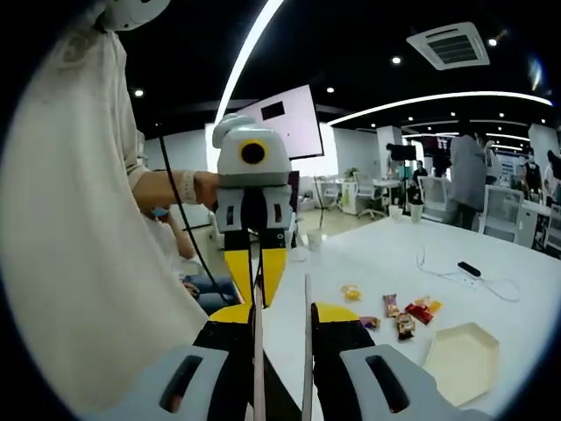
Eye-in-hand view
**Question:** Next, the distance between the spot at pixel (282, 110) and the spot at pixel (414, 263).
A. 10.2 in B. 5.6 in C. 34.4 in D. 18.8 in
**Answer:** C. 34.4 in

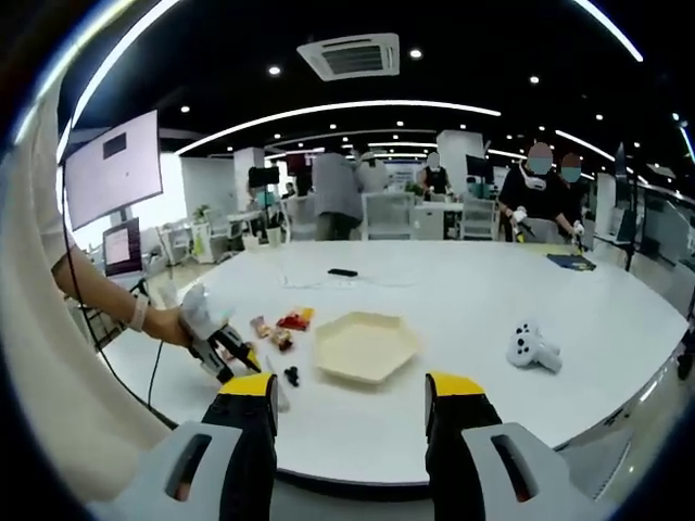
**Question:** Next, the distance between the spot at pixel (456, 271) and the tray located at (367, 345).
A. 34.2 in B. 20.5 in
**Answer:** B. 20.5 in

